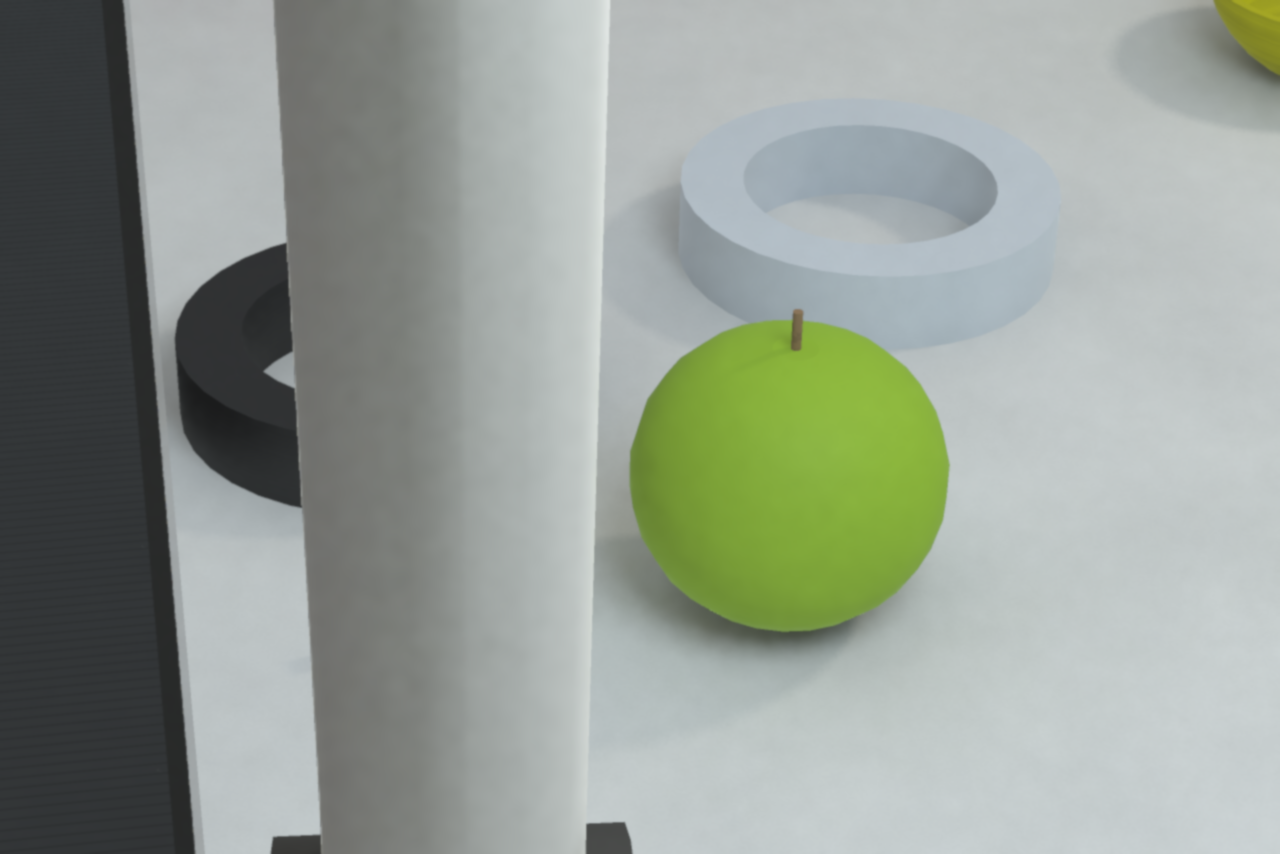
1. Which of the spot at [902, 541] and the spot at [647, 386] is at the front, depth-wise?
the spot at [902, 541]
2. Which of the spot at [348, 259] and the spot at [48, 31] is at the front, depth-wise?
the spot at [348, 259]
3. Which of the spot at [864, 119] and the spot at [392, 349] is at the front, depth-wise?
the spot at [392, 349]
